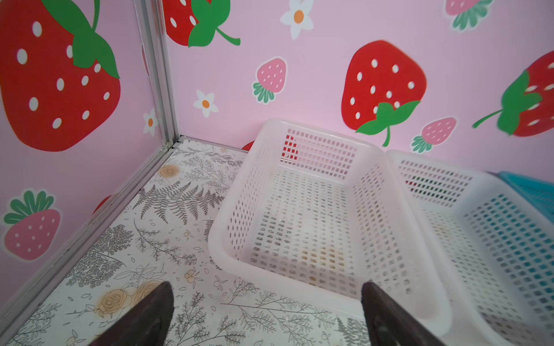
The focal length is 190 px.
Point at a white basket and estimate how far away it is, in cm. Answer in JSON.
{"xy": [316, 220], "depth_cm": 38.0}
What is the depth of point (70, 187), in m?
0.30
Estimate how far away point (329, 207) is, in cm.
41.4
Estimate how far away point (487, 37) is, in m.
0.35
